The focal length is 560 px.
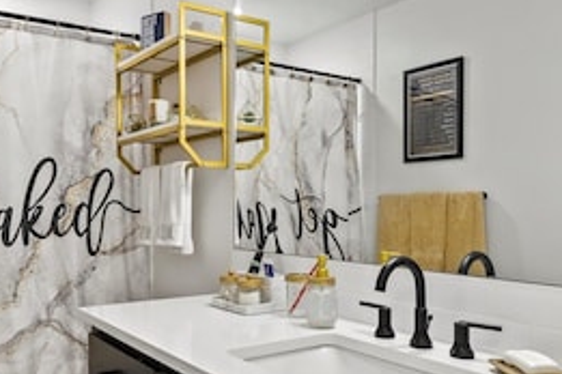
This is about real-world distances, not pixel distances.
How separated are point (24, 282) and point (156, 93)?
97 cm

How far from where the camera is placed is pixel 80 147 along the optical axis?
2.34 meters

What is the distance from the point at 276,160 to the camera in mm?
1853

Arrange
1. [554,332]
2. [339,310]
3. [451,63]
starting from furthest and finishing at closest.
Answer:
[339,310] > [451,63] > [554,332]

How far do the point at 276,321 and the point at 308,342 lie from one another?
225 mm

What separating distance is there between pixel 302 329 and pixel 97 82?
153cm

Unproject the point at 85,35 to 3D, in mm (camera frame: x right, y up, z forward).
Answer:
(-866, 659, 2375)

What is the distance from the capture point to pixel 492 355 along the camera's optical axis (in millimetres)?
1196

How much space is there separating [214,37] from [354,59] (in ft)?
1.90

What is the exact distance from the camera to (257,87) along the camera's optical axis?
191 centimetres

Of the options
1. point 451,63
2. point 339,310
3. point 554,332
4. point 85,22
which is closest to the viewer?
point 554,332

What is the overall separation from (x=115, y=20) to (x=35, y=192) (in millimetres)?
1154

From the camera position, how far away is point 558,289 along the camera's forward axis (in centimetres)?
113

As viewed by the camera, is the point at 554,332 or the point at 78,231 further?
the point at 78,231

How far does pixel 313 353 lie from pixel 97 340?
622mm

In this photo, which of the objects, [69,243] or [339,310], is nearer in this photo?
[339,310]

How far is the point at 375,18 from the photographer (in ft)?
4.98

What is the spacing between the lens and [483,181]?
1276 millimetres

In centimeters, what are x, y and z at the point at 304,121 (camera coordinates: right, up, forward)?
(6, 20, 176)

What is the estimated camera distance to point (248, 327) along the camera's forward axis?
147 cm

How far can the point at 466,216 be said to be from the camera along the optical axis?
131cm

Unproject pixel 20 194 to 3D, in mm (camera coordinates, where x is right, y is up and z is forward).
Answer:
(-1082, -32, 2202)

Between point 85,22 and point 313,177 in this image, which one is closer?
point 313,177
